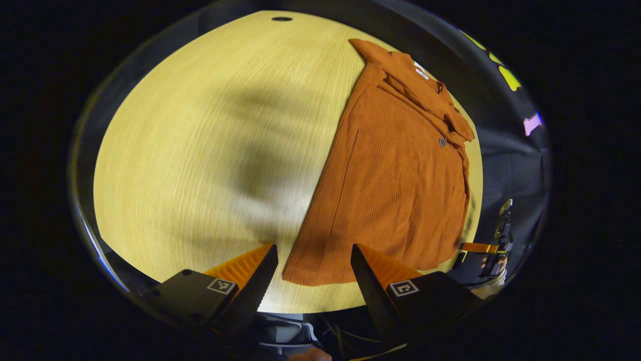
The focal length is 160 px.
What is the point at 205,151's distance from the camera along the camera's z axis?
0.414 ft

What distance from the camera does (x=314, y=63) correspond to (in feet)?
0.503

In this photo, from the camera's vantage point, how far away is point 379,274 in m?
0.085

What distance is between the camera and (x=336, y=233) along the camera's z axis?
0.530ft

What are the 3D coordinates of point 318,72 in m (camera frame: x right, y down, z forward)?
(-0.001, -0.159, 0.155)

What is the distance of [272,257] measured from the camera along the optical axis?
125 mm

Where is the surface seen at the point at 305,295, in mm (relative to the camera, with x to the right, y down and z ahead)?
(-17, 163, 159)

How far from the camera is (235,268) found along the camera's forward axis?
86 millimetres

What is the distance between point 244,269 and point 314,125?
0.526 feet

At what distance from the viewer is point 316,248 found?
15.9 cm

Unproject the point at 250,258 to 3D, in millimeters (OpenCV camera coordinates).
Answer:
(-53, 66, 105)

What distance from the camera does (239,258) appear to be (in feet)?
0.333

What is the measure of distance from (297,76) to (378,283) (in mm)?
234

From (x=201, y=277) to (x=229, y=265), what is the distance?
2.9 centimetres

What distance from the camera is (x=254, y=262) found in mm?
99

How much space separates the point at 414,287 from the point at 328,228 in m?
0.112
